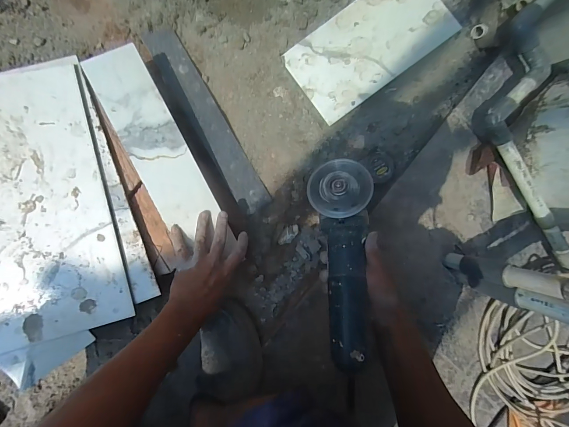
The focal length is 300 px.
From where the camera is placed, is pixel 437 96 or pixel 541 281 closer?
pixel 541 281

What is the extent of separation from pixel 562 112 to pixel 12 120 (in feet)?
3.179

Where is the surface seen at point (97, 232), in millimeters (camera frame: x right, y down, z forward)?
(-286, 28, 454)

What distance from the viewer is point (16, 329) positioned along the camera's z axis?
43.3 centimetres

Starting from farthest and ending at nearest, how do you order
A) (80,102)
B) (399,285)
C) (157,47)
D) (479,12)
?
1. (479,12)
2. (399,285)
3. (157,47)
4. (80,102)

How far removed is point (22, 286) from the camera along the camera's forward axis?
0.432 metres

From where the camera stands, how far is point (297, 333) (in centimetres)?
56.0

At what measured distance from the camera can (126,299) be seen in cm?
46.6

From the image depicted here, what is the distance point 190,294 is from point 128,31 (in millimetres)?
499

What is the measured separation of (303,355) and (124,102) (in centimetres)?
51.9

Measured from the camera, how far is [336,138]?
625 mm

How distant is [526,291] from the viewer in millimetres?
523

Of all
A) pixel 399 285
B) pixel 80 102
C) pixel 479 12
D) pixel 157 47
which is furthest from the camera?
pixel 479 12

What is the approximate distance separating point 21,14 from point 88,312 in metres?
0.551

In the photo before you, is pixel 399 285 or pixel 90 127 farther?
pixel 399 285

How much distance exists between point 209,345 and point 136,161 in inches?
13.06

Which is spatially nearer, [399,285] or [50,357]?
[50,357]

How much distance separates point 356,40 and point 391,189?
0.973ft

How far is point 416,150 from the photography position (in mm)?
664

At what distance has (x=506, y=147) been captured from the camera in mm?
606

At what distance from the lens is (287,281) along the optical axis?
607 millimetres

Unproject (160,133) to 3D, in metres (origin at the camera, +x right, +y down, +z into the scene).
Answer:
(-0.204, -0.132, 0.483)

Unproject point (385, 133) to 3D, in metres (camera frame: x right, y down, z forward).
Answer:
(0.218, -0.175, 0.664)
